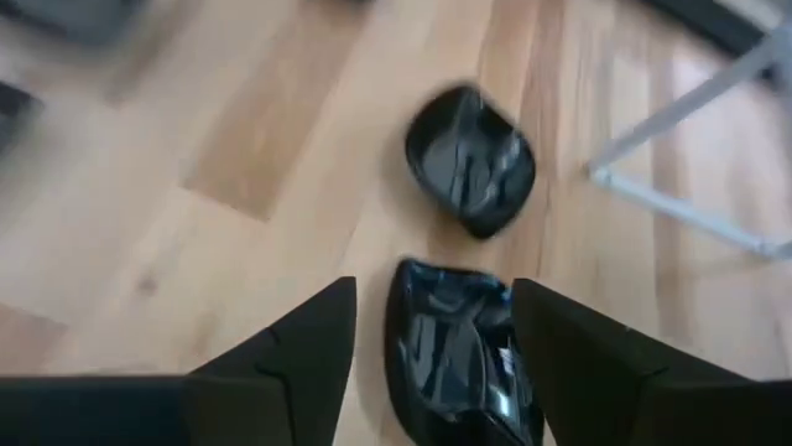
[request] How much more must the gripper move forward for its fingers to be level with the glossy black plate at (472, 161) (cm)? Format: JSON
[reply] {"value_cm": 13.7}
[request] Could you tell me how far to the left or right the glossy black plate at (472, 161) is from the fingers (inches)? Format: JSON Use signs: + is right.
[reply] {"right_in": 1.3}
